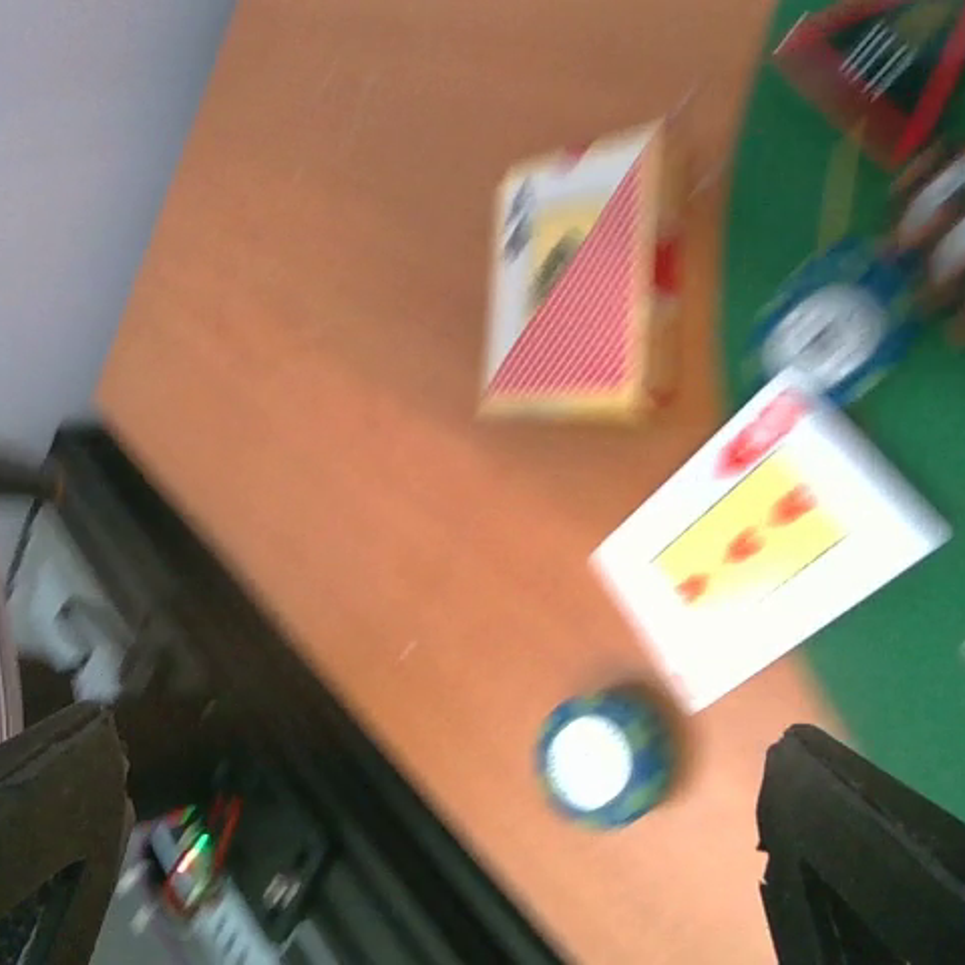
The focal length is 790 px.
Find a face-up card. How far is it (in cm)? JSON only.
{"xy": [787, 521], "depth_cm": 22.8}
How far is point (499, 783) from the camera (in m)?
0.293
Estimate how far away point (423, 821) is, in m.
0.320
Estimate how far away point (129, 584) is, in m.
0.492
